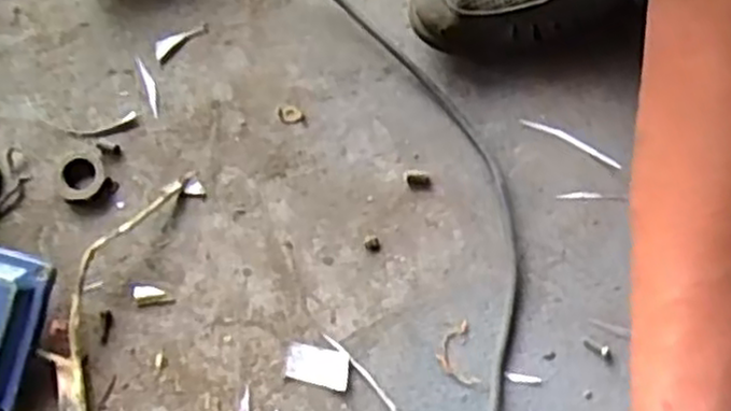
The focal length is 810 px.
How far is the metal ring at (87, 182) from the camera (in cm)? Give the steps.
Edge pixels: (83, 151), (83, 205)
Actual span ≈ 3.9 cm
Apparent span = 205 − 151 = 54 px
Distance from the camera = focal length × actual span ÷ apparent span = 810 × 3.9 ÷ 54 = 58.5 cm
